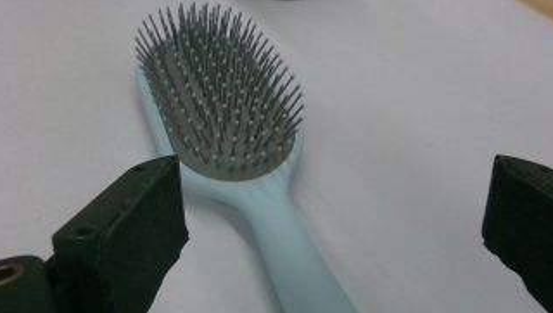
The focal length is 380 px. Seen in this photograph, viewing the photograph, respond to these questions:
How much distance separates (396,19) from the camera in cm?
29.5

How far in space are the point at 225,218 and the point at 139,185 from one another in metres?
0.104

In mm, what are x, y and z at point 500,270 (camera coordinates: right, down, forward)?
(112, 57, 181)

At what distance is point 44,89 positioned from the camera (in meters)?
0.214

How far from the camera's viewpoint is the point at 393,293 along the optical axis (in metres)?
0.170

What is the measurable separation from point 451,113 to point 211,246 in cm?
17.5

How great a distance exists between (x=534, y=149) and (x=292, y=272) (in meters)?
0.182

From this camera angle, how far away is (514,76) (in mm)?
272

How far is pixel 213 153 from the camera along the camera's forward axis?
0.174 m

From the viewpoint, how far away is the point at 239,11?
0.276 m

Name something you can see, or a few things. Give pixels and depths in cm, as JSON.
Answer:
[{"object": "handle", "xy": [298, 261], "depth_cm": 16.7}]

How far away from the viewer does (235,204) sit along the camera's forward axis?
0.582ft

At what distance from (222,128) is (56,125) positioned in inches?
3.63

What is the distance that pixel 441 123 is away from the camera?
0.772 feet

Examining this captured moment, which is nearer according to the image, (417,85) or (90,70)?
(90,70)

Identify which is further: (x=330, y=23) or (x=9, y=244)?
(x=330, y=23)

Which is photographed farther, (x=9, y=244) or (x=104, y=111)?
(x=104, y=111)

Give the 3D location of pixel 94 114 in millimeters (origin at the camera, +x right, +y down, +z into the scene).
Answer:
(-98, -23, 208)
